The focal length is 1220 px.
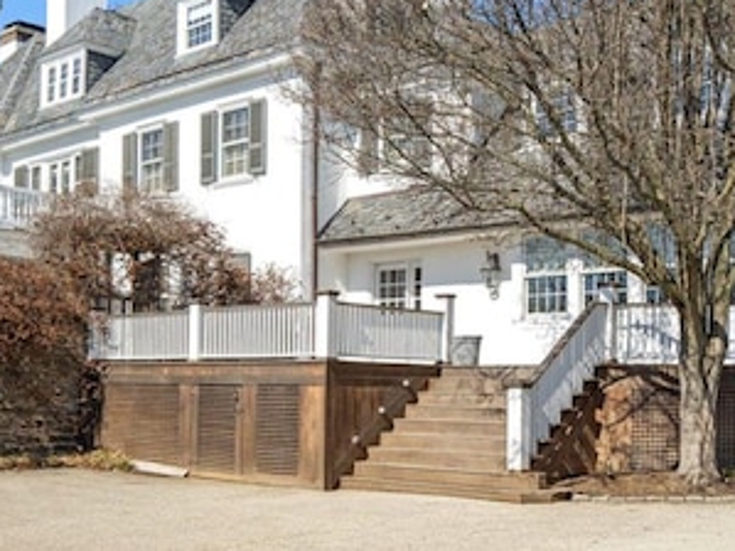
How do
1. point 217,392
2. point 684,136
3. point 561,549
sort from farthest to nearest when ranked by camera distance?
point 217,392
point 684,136
point 561,549

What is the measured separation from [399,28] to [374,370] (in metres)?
4.96

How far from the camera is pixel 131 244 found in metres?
20.2

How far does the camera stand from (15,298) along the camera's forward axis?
18.2 metres

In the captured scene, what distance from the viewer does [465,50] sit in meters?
13.6

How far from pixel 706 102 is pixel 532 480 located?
476 centimetres

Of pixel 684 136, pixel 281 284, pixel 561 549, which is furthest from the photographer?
pixel 281 284

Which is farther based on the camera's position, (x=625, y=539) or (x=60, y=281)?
(x=60, y=281)

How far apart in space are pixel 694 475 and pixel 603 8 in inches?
216

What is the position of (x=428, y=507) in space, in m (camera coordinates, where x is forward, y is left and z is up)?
(13.30, -0.65, -2.46)

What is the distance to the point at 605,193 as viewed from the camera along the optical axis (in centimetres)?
1361

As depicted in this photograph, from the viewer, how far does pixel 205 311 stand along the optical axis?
1777 cm

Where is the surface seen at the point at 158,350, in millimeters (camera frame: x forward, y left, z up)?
(18632, 3178, -1131)

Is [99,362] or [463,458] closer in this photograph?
[463,458]

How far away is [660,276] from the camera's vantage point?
46.6 ft

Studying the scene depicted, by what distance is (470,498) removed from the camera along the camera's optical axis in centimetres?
1407

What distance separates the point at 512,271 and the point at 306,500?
7.13 m

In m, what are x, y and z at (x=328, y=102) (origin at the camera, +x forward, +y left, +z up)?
(14.19, 0.46, 2.03)

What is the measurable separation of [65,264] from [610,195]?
31.7ft

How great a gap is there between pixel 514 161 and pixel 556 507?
3827 millimetres

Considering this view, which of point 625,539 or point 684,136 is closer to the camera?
point 625,539

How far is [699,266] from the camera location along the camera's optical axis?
1419cm

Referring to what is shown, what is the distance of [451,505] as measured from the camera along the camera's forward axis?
13.5 metres
